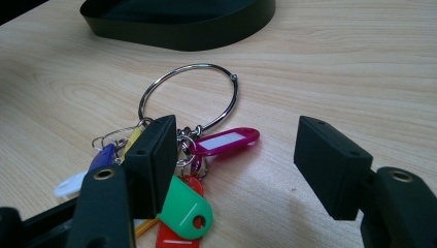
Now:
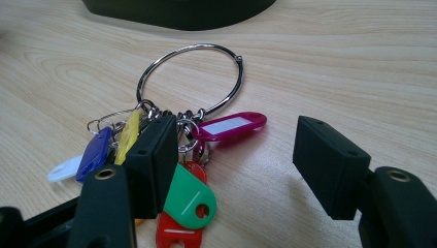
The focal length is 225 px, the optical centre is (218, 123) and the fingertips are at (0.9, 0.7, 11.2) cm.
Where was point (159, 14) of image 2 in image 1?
[159, 37]
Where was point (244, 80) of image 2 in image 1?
[239, 97]
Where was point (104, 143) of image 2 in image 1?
[108, 158]
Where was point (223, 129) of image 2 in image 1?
[219, 144]
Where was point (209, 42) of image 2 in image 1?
[206, 62]
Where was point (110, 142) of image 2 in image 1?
[113, 157]
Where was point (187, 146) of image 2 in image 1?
[184, 160]
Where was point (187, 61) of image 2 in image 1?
[185, 80]
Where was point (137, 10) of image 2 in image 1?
[139, 33]
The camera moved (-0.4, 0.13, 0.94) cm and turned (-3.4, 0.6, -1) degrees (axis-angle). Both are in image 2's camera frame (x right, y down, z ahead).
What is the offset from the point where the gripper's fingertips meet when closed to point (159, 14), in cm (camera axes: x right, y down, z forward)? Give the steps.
Match in image 1: (159, 37)
Lens distortion: small
Without the rotation = (159, 37) rotated by (3.4, -0.6, 1) degrees = (157, 20)
Shift in y = 20 - 14 = 6 px, too small to triangulate
Depth by eye ≈ 22.5 cm
Right of the camera = (x - centre x) * depth / focal length = (159 - 218) * 22.5 / 225 = -5.9 cm
Down from the camera = (y - centre y) * depth / focal length = (14 - 123) * 22.5 / 225 = -10.9 cm
Offset = (right, down, depth) - fingertips = (-5.9, -10.9, 22.5) - (0.9, 0.7, 11.2) = (-6.8, -11.6, 11.3) cm
Is that point where the fingertips would close? no
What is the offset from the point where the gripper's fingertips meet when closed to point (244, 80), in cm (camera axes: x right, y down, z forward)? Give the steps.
Match in image 1: (239, 97)
Lens distortion: small
Without the rotation = (239, 97) rotated by (3.4, -0.6, 1) degrees = (237, 84)
Shift in x = 237 - 244 = -7 px, too small to triangulate
Depth by eye ≈ 16.5 cm
Right of the camera = (x - centre x) * depth / focal length = (244 - 218) * 16.5 / 225 = 1.9 cm
Down from the camera = (y - centre y) * depth / focal length = (80 - 123) * 16.5 / 225 = -3.2 cm
Offset = (right, down, depth) - fingertips = (1.9, -3.2, 16.5) - (0.9, 0.7, 11.2) = (1.0, -3.9, 5.3) cm
Is that point where the fingertips would close? no
